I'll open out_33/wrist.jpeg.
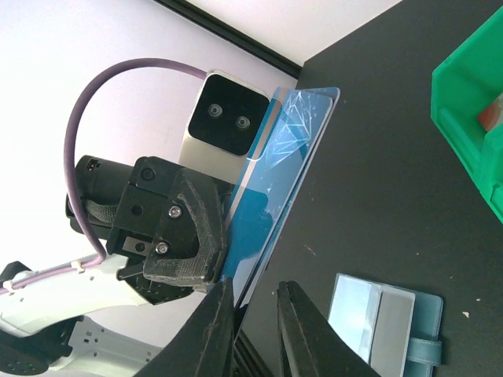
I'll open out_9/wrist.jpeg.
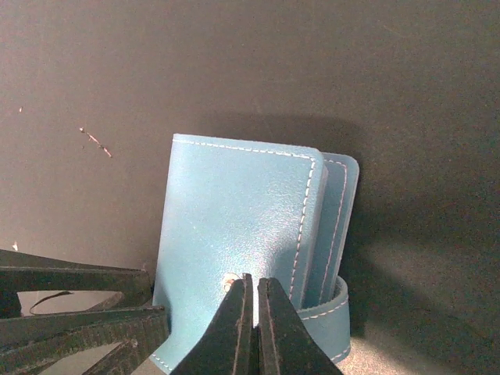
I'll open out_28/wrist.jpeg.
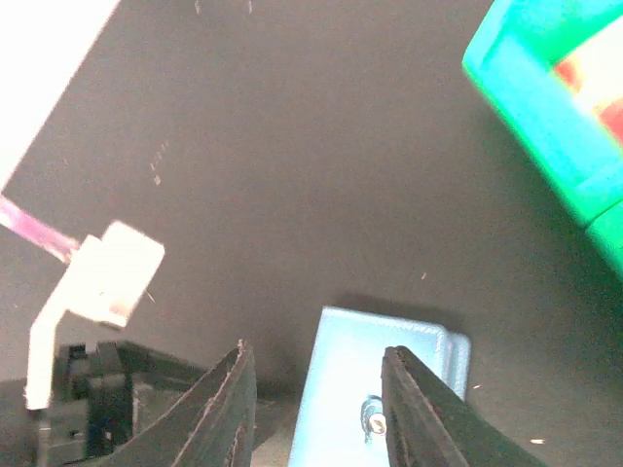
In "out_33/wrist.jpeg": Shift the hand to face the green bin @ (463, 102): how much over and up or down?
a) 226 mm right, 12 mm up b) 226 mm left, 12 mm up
a)
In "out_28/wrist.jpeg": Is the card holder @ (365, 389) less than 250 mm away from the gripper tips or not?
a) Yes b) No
a)
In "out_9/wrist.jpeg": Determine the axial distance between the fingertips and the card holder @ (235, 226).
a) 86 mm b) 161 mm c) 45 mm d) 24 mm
d)
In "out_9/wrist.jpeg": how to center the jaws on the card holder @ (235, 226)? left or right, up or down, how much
7 mm left, 9 mm up.
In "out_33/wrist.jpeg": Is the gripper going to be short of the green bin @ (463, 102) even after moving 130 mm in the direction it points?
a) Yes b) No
a)
